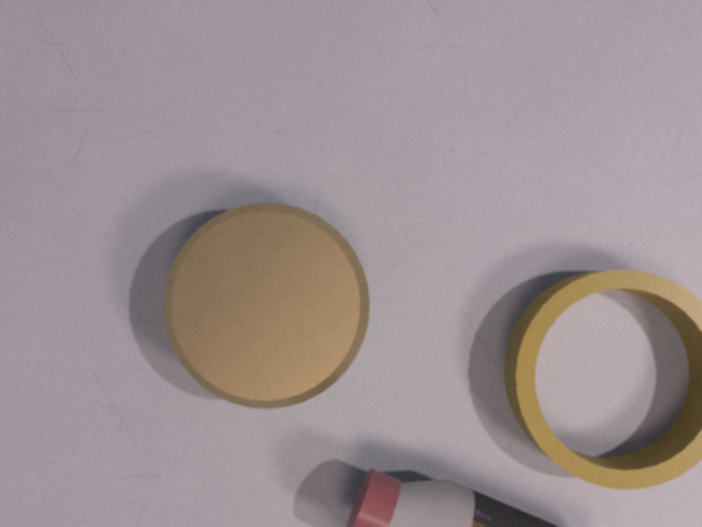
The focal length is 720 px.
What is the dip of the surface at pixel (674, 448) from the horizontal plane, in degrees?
90
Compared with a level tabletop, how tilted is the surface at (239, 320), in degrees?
0
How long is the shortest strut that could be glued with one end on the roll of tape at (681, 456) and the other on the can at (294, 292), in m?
0.065
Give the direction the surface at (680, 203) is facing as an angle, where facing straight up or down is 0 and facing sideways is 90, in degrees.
0
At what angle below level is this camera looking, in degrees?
88
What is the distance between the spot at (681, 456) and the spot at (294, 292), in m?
0.175
